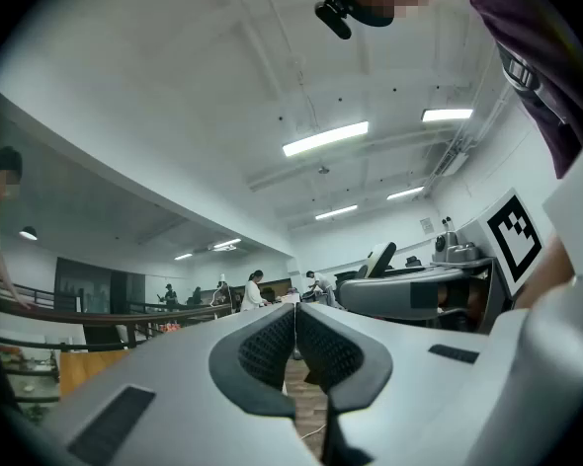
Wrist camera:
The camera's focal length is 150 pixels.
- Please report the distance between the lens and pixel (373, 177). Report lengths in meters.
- From where the picture was taken, pixel (373, 177) is about 4.15 m away.
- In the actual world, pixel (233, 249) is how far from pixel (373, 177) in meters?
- The vector from pixel (233, 249) to pixel (373, 177) has a length of 5.73 m.
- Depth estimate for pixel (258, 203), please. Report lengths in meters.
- The depth of pixel (258, 203) is 3.93 m.
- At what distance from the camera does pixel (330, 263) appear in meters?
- From where the picture was taken, pixel (330, 263) is about 5.44 m away.
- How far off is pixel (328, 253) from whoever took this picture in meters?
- Pixel (328, 253) appears at a camera distance of 5.53 m.
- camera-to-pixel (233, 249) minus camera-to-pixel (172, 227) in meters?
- With pixel (172, 227) set to zero depth, pixel (233, 249) sits at 1.40 m.
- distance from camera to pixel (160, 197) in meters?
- Pixel (160, 197) has a depth from the camera of 1.43 m.
